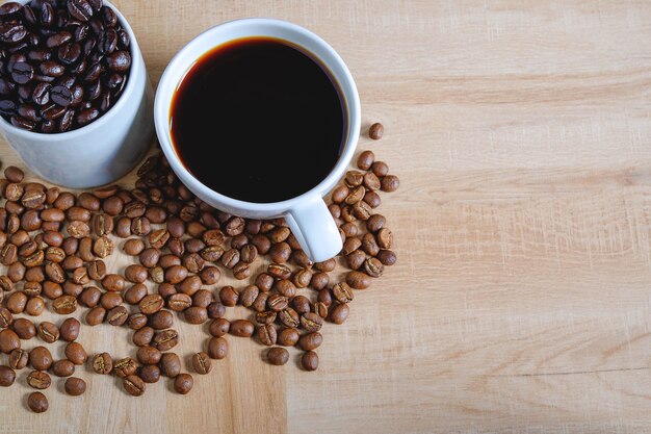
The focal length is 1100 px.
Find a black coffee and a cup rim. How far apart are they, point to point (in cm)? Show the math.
Black coffee: at (258, 121), depth ≈ 47.6 cm
Cup rim: at (179, 76), depth ≈ 47.2 cm
Difference in the image plane ≈ 3.9 cm
Depth difference = 47.6 - 47.2 = 0.4 cm
Total distance = √(difference in the image plane² + depth difference²) = √(3.9² + 0.4²) = 3.9 cm
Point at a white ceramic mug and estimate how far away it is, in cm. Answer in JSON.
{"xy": [293, 208], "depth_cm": 45.3}
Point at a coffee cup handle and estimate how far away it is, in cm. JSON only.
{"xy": [315, 229], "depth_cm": 45.6}
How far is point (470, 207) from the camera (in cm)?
52.4
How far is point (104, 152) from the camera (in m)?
0.477
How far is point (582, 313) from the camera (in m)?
0.520
